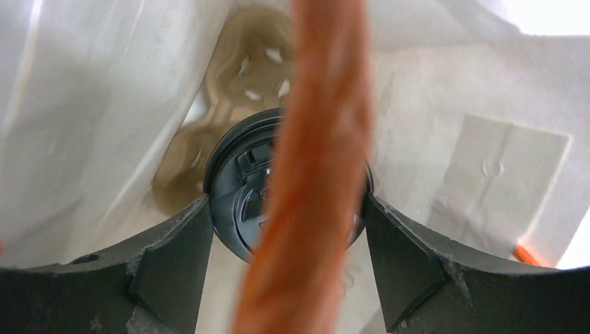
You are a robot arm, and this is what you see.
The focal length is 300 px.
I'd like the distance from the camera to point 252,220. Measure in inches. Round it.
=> 6 in from the camera.
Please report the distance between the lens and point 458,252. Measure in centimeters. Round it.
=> About 8 cm from the camera.
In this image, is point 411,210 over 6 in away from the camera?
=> yes
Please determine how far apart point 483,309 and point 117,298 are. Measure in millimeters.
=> It comes to 75 mm.
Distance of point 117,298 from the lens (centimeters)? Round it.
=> Its depth is about 6 cm.
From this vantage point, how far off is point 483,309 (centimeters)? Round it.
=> 6 cm.
